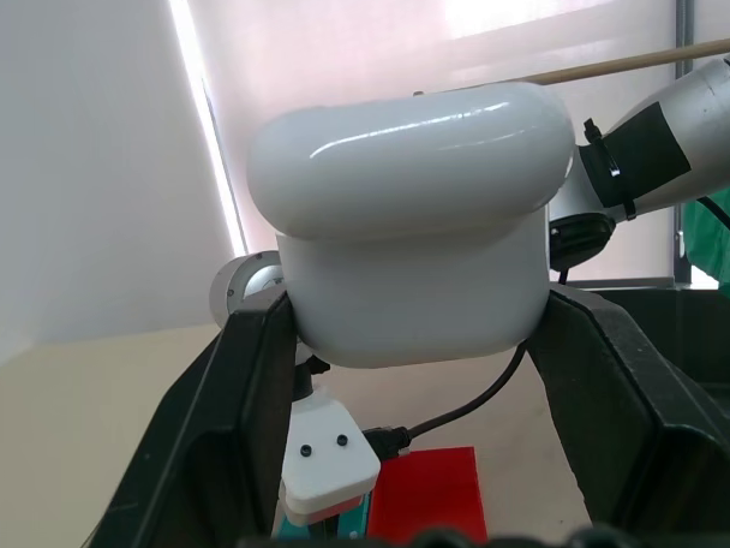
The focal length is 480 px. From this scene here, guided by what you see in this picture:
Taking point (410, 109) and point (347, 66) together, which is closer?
point (410, 109)

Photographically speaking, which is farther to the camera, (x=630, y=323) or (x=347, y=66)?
(x=347, y=66)

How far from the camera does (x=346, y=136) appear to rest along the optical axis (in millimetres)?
70

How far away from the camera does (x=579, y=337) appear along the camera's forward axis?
0.077 metres

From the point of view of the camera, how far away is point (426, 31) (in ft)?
3.104

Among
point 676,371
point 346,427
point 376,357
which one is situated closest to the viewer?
point 676,371

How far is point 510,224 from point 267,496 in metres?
0.059

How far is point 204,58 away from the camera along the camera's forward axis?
104.5cm

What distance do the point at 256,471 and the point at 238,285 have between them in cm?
22.5

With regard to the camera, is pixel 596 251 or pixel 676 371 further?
pixel 596 251

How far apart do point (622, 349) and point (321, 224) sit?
0.048 metres

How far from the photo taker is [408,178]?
0.225 feet

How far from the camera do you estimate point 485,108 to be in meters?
0.069

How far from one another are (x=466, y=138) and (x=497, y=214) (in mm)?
13

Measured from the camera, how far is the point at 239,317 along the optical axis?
8.3 centimetres

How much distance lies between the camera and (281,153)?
71mm

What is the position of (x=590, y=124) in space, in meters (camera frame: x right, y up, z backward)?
(0.135, 0.090, -0.278)

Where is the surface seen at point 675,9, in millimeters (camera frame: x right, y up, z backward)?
(577, 493, -852)

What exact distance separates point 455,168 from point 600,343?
3.4 cm

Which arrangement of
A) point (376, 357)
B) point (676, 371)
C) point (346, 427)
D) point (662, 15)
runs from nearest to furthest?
point (676, 371), point (376, 357), point (346, 427), point (662, 15)

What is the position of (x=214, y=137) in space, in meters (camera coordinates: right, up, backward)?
(-0.353, 0.320, -1.103)

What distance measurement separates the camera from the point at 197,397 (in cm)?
6.4
